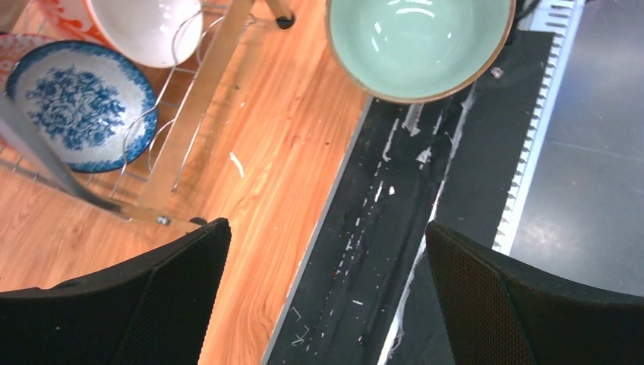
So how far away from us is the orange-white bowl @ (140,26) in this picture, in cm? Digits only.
32.7
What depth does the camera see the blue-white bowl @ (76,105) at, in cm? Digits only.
32.6
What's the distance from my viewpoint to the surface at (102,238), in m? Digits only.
0.374
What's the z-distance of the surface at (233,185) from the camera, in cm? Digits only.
34.9
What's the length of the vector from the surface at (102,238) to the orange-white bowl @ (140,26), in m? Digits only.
0.236
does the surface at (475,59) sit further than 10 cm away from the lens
Yes.
